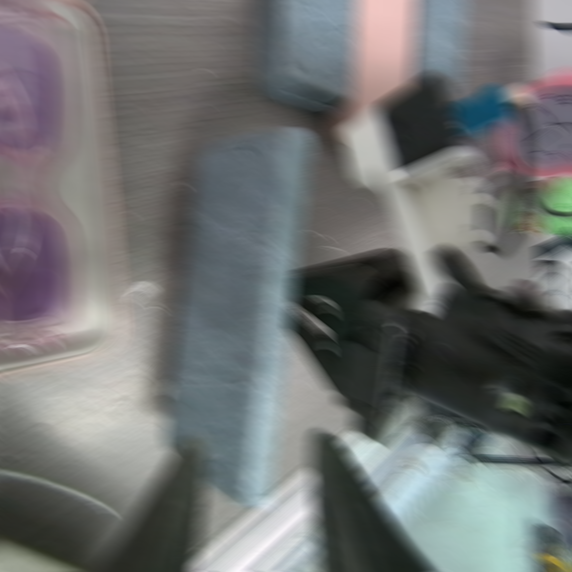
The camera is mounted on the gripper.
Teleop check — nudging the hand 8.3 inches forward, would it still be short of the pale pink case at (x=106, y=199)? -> Nope
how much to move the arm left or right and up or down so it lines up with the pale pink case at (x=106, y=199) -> 3.1 inches left, then 1.8 inches up
